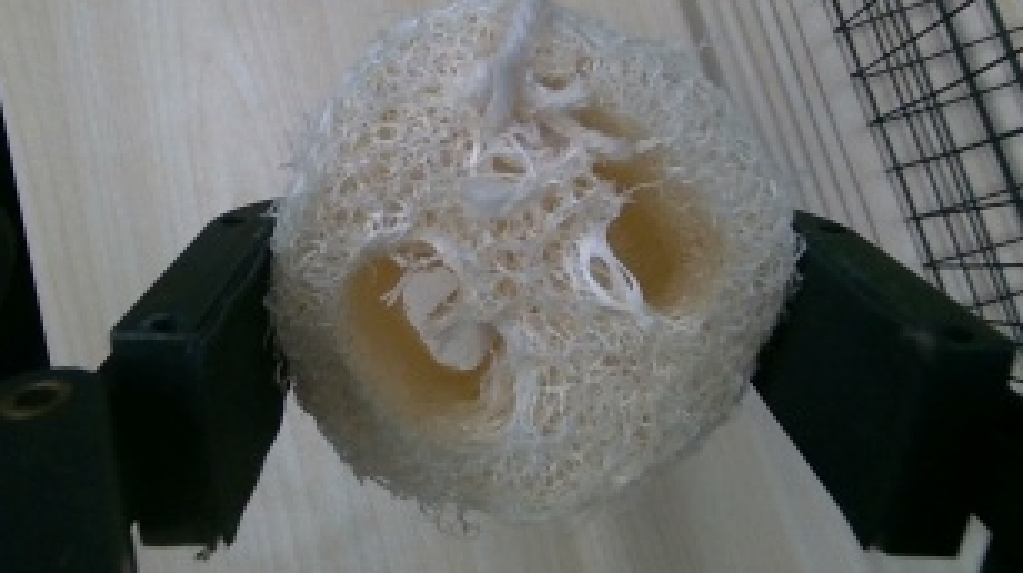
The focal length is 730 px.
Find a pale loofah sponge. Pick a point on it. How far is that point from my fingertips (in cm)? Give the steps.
Where the fingertips would meet: at (505, 235), depth ≈ 11.2 cm
Pale loofah sponge: at (534, 251), depth ≈ 6.9 cm
Forward = object depth − fingertip depth = 6.9 − 11.2 = -4.3 cm
Right of the fingertips ≈ -0.1 cm
Down from the fingertips ≈ -0.1 cm
Total distance = √(forward² + right² + down²) = √((-4.3)² + (-0.1)² + (-0.1)²) = 4.3 cm
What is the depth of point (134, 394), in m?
0.065
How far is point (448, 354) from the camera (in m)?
0.072
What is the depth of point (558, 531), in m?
0.194
